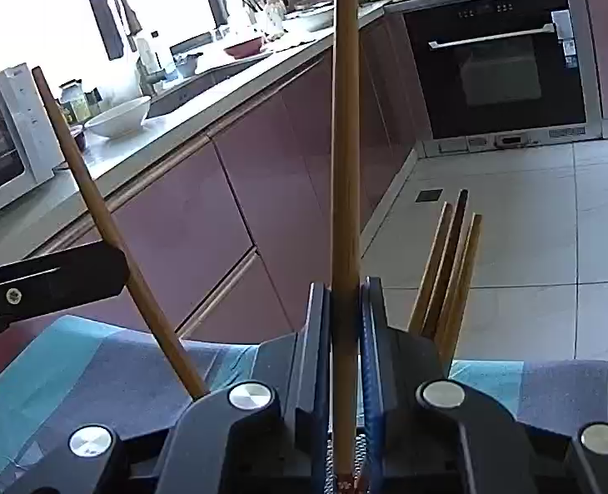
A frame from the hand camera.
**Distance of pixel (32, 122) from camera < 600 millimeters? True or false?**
false

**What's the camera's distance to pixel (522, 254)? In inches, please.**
Close to 61.6 inches.

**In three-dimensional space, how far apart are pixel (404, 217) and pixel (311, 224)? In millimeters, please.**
It comes to 615 millimeters.

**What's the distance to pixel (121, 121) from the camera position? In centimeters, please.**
Roughly 114.0 centimeters from the viewpoint.

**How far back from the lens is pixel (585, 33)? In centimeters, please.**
It's roughly 174.6 centimeters from the lens.

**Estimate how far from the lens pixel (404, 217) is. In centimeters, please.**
201.9 centimeters, roughly.

